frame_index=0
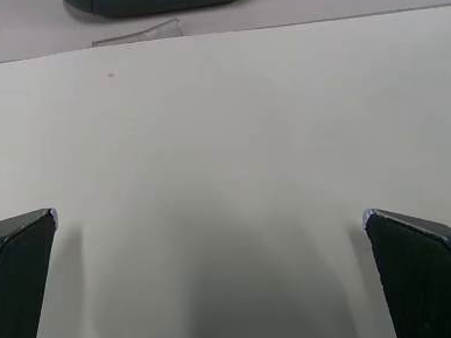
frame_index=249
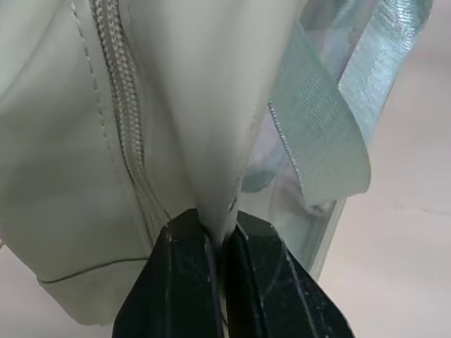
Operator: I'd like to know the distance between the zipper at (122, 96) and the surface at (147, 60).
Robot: 1.2 cm.
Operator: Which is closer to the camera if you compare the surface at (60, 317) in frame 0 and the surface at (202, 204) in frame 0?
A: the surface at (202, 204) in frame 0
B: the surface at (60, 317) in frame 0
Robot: B
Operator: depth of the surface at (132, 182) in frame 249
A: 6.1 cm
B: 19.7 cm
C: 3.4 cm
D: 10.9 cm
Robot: D
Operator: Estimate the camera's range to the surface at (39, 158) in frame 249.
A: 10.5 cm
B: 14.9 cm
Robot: A
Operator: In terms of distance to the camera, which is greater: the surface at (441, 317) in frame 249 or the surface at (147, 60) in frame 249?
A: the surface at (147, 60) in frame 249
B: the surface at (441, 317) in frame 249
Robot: B
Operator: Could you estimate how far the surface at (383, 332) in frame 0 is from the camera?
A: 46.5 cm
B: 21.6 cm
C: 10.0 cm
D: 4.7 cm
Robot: C
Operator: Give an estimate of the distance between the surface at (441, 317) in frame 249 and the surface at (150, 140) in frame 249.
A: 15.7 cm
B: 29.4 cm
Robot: A
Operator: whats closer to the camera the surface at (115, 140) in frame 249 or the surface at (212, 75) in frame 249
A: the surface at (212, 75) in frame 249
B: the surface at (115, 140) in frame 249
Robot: A
